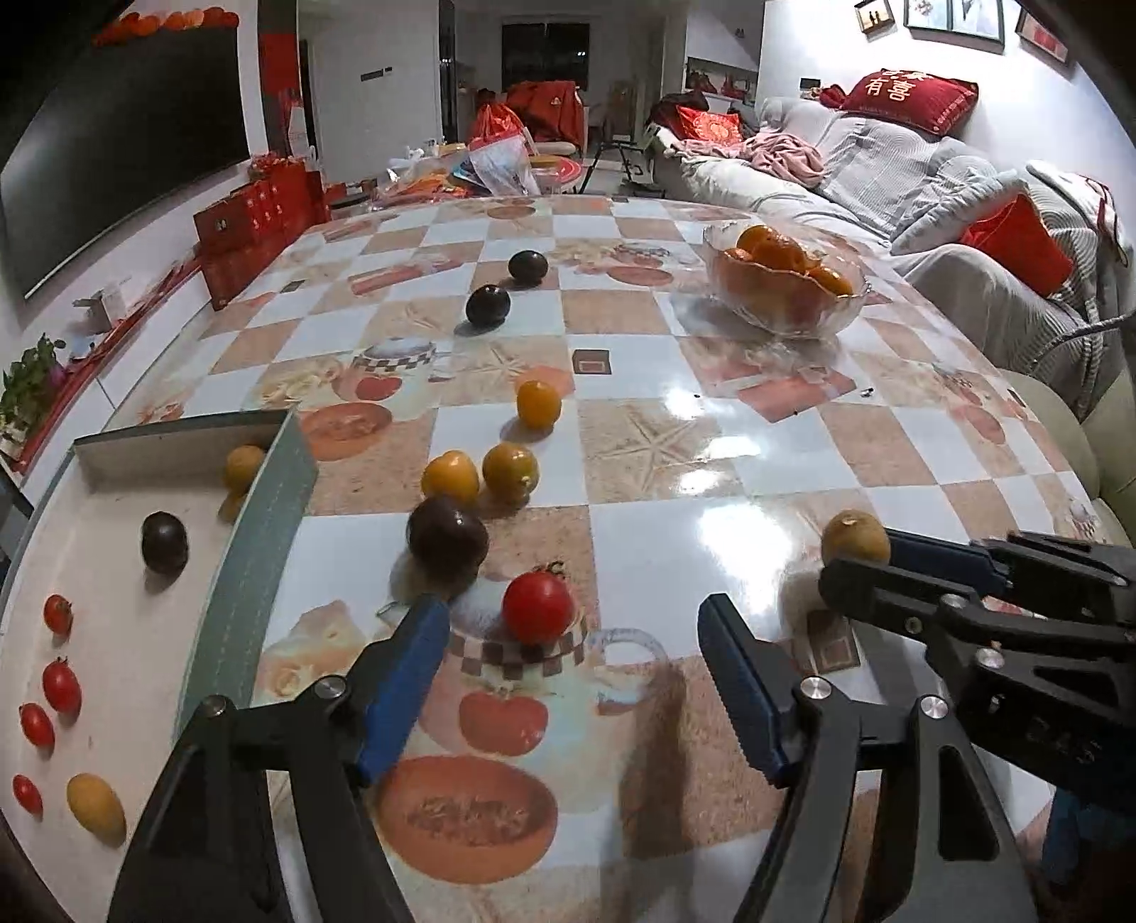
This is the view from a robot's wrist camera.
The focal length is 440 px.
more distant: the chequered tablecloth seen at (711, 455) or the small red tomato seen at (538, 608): the chequered tablecloth
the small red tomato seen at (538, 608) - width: 2 centimetres
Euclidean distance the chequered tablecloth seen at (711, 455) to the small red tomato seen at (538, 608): 11 centimetres
